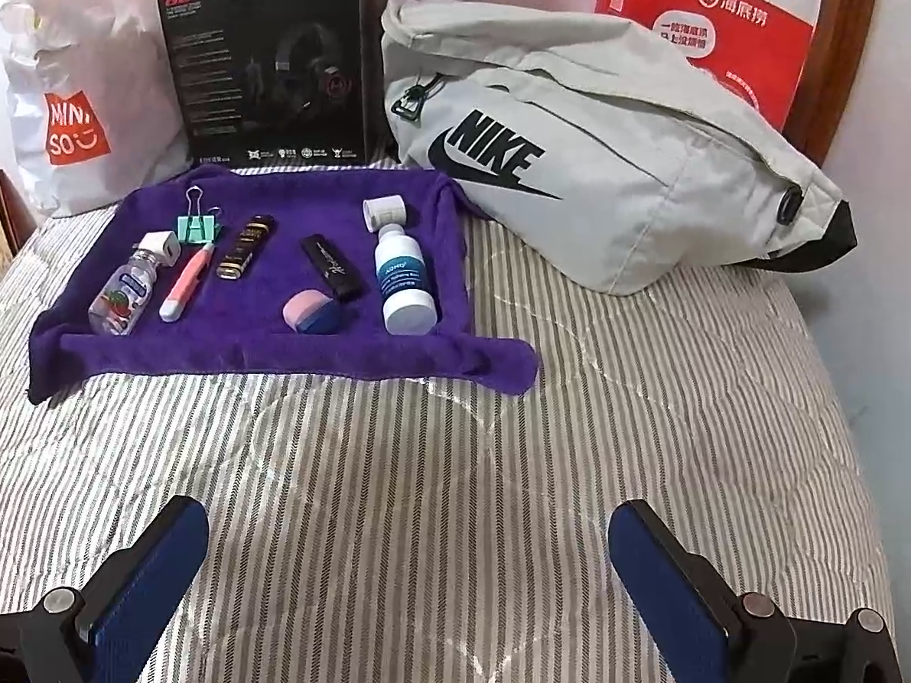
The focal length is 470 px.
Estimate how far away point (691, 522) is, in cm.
25.2
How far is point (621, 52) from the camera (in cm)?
28.3
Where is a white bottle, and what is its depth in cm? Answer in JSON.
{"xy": [409, 313], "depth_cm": 31.0}
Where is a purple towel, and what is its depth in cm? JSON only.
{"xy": [65, 354], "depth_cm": 29.7}
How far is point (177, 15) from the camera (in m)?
0.332
